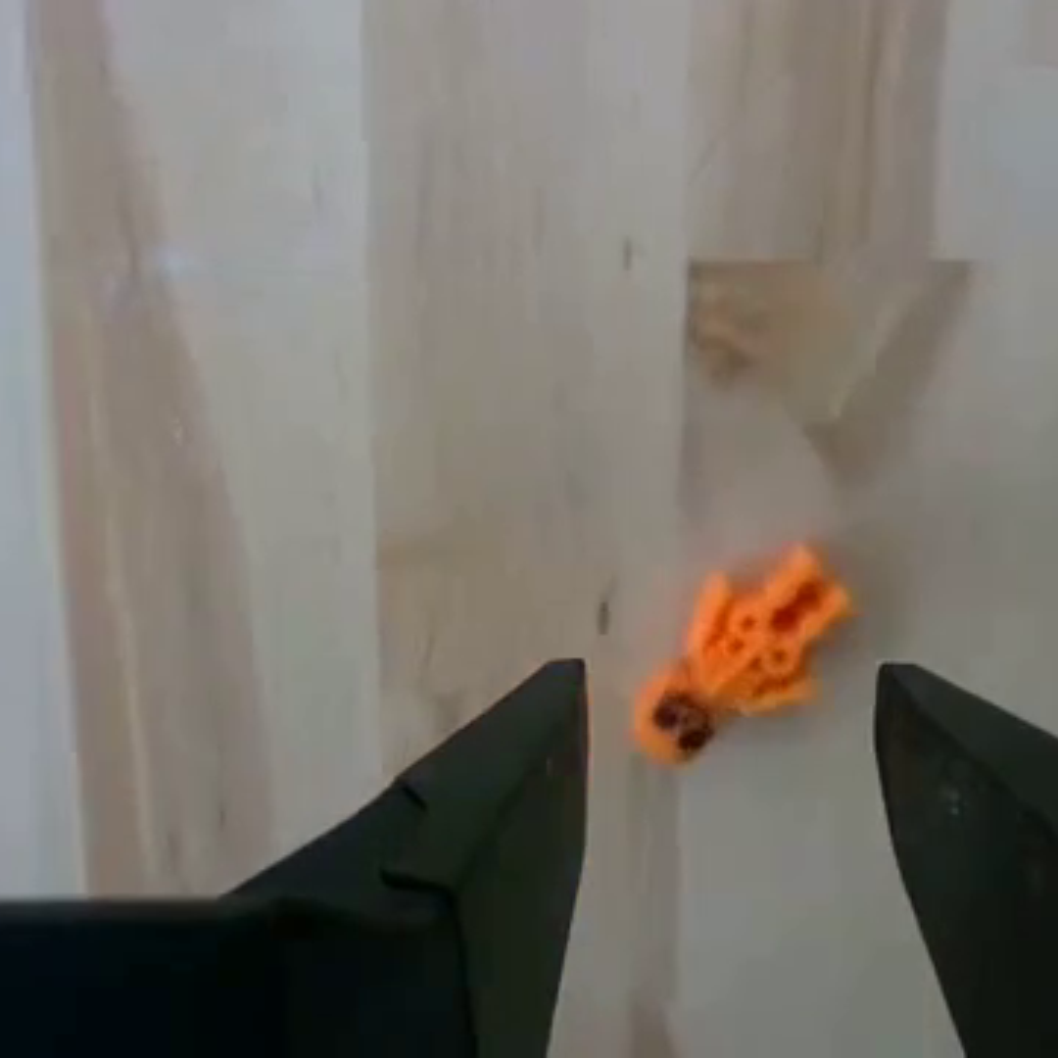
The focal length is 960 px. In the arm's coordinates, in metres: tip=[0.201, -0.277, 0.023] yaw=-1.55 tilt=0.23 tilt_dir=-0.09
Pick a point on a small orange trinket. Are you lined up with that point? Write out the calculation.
Small orange trinket: at (745, 653)
Going straight down, the gripper lands at: (721, 664)
Offset right in the picture ≈ 0.003 m
Offset up in the picture ≈ 0.001 m
Picture right, in the arm's axes = (cos(yaw), sin(yaw)) = (cos(-1.55), sin(-1.55)) = (0.021, -1.000)
Picture up, in the arm's axes = (-sin(yaw), cos(yaw)) = (1.000, 0.021)
Move = offset right × picture right + offset up × picture up = 0.003 × (0.021, -1.000) + 0.001 × (1.000, 0.021) = (0.001, -0.003) m
Goal = tip + move = (0.201, -0.277) + (0.001, -0.003) = (0.202, -0.280) m
Length of the move = √(0.001² + (-0.003)²) = 0.003 m
Lined up (within 0.02 m)? 0.003 < 0.02, so yes
